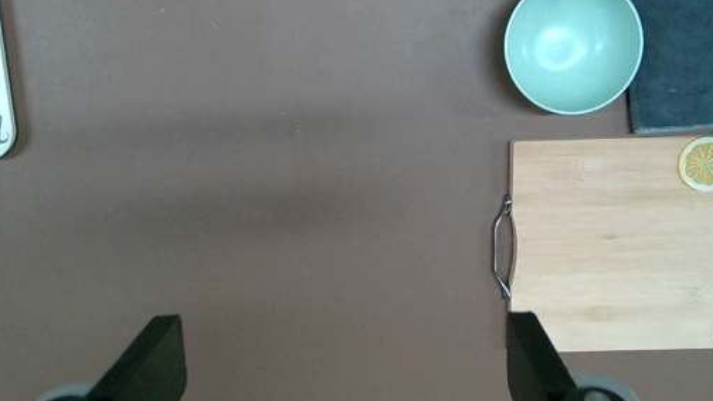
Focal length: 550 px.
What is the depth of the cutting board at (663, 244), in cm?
61.5
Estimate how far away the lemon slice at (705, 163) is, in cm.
59.2
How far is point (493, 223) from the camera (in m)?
0.591
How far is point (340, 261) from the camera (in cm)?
60.0
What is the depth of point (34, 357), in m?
0.612
